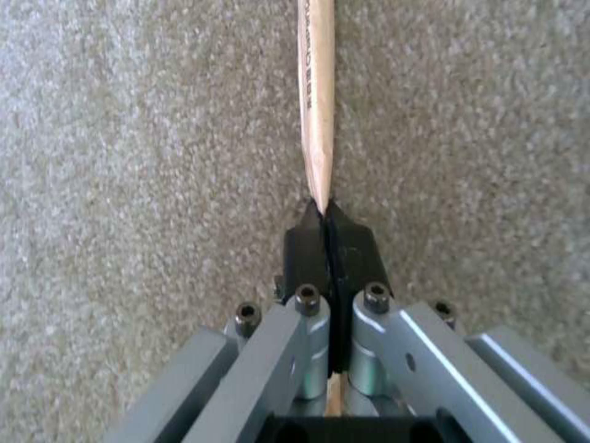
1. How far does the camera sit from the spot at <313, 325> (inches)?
About 3.4 inches.
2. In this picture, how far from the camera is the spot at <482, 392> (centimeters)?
About 6.0 centimeters.
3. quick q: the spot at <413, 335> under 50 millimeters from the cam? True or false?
False.
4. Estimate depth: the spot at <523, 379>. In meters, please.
About 0.067 meters.
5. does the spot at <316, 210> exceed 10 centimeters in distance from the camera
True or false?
True.
